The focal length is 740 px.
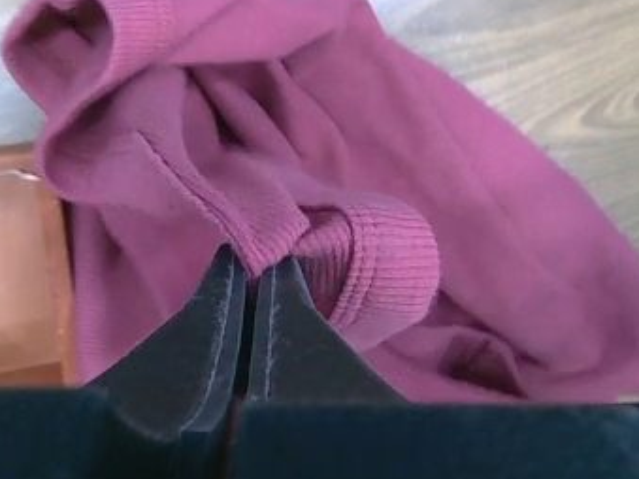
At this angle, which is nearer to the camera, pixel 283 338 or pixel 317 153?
pixel 283 338

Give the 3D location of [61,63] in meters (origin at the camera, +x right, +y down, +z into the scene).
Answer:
(-0.085, -0.058, 0.236)

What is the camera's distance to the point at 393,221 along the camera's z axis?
0.157m

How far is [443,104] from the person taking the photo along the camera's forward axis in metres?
0.307

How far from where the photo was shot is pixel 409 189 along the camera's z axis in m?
0.304

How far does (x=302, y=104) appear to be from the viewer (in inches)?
10.93

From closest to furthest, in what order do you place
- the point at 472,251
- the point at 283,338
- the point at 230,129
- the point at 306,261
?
the point at 283,338 → the point at 306,261 → the point at 230,129 → the point at 472,251

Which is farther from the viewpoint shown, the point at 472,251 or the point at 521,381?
the point at 521,381

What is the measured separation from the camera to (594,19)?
0.340 meters

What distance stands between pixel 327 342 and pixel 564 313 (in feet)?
0.857

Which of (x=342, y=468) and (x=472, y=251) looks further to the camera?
(x=472, y=251)

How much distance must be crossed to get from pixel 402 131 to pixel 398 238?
0.146 m

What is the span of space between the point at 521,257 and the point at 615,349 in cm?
7.4

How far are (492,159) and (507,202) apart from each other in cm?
2.0

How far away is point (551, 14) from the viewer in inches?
13.12

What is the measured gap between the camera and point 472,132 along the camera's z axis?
1.025ft

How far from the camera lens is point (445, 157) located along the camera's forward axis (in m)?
0.300

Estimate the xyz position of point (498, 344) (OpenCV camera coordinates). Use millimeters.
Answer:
(76, 44, 325)

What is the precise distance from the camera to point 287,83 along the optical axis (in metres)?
0.274

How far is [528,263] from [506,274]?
1.2 centimetres

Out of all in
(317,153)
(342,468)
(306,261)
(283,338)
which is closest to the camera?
(342,468)

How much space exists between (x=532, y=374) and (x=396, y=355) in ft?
0.227

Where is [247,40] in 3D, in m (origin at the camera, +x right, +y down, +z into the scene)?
(-0.023, -0.064, 0.231)
